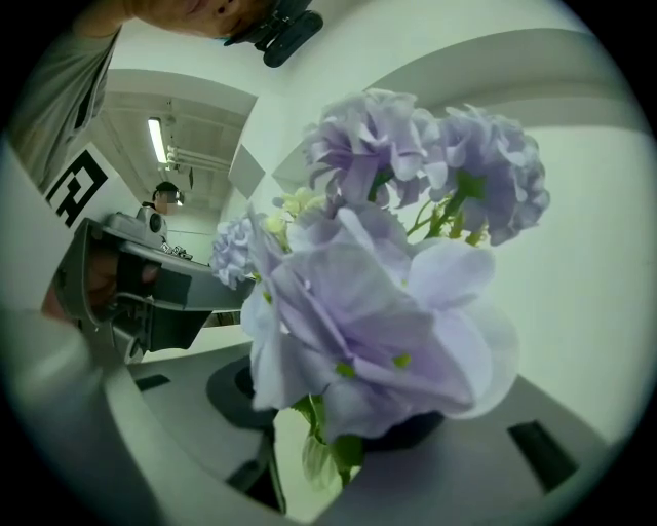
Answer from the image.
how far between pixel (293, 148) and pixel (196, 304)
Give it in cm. ~64.2 centimeters.
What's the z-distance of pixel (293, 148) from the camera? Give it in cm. ~51.4 centimeters.
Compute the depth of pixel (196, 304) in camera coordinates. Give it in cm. ~7.4 centimeters.
